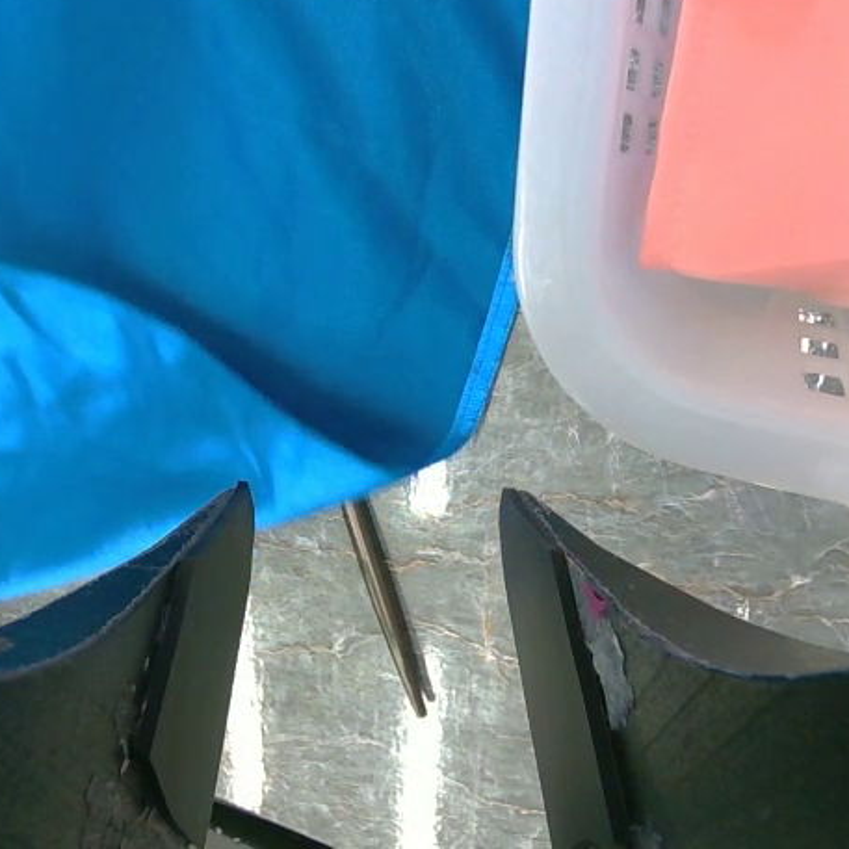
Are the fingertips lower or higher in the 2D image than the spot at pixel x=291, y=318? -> lower
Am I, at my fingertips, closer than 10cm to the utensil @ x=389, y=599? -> no
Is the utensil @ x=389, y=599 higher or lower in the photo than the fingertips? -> lower
